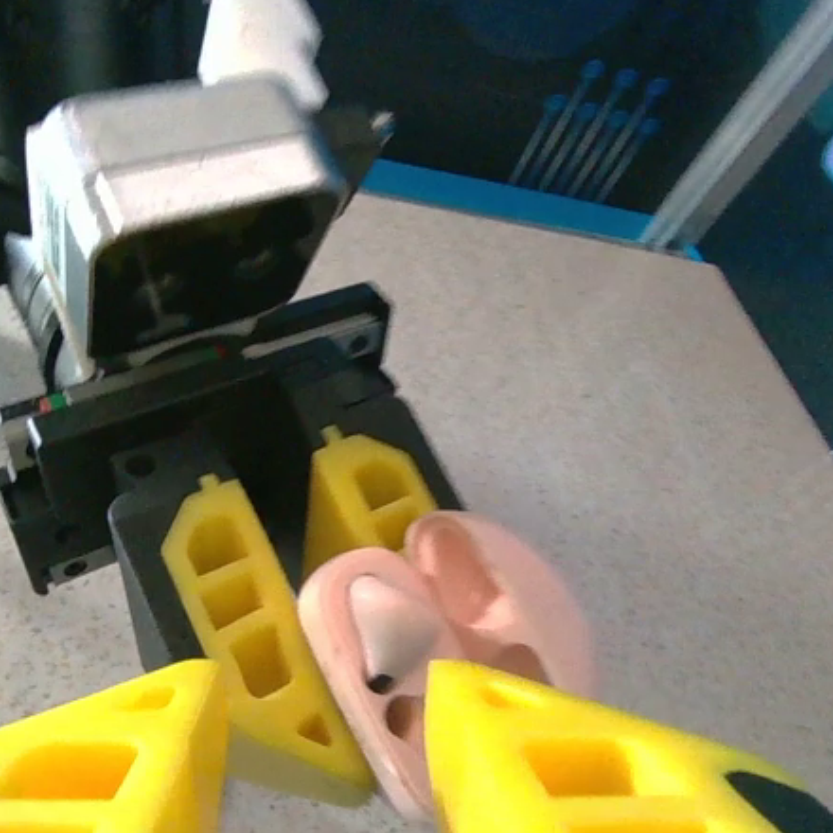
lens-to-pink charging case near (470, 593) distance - 0.13 m.
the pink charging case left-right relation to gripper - Right.
